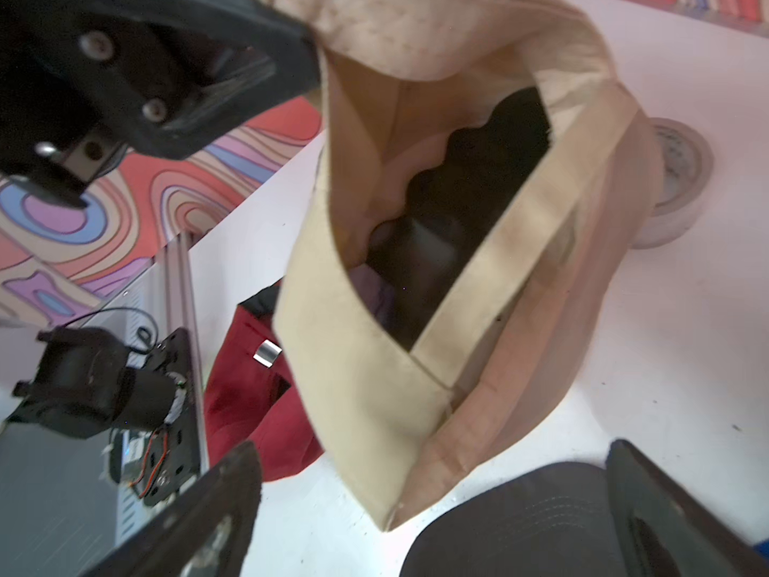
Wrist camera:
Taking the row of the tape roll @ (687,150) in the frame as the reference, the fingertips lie below it.
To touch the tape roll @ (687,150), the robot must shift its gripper 203 mm right, 28 mm up and 238 mm forward.
